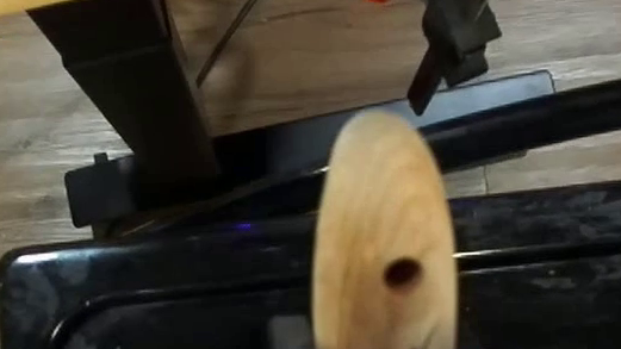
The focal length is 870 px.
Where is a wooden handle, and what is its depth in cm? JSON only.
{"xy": [384, 266], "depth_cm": 14.2}
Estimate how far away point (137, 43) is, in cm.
60.1
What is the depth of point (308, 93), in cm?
124.5
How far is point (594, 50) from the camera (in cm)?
123.6
